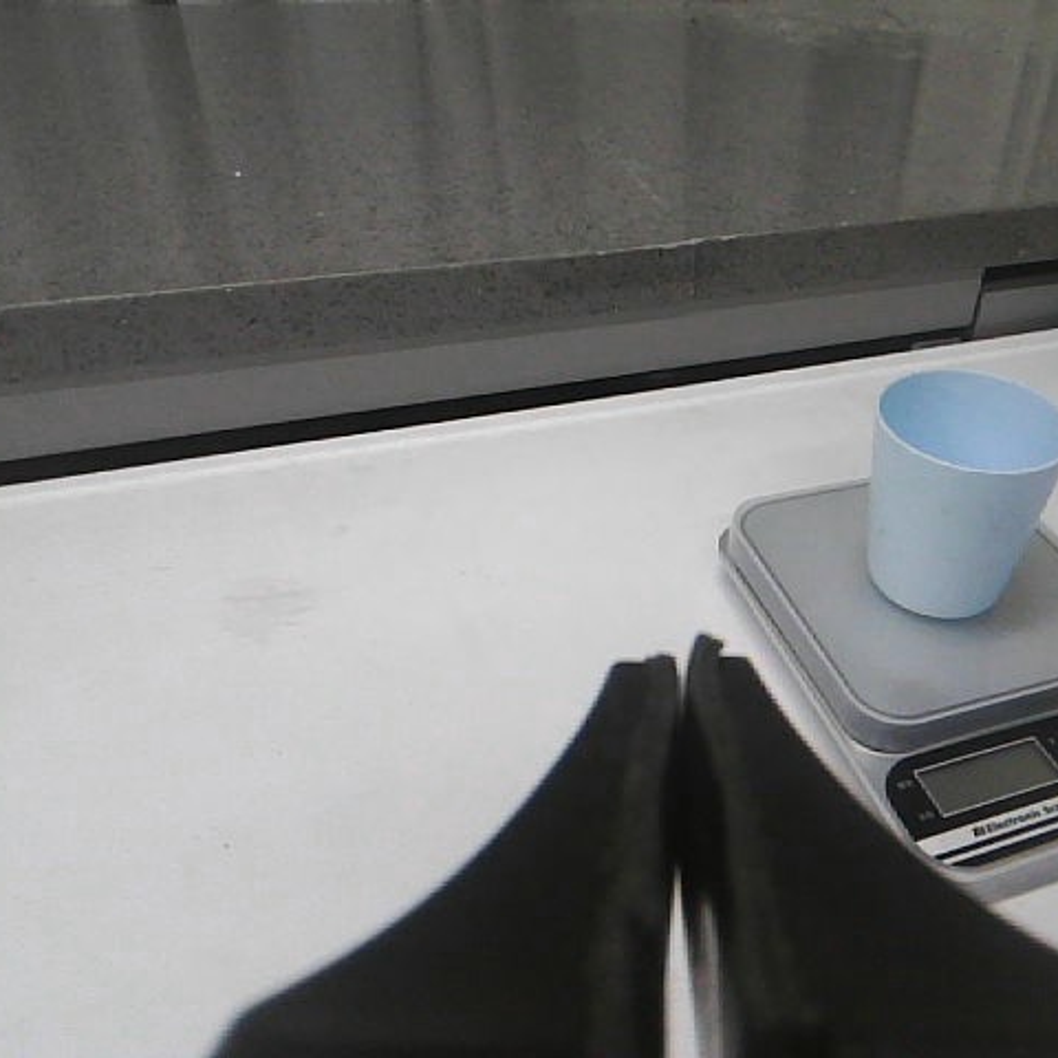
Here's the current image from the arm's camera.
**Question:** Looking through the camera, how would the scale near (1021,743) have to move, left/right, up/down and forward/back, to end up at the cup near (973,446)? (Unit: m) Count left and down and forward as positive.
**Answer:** 0.007, -0.115, 0.042

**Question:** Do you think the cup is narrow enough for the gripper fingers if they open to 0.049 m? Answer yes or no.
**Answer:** No.

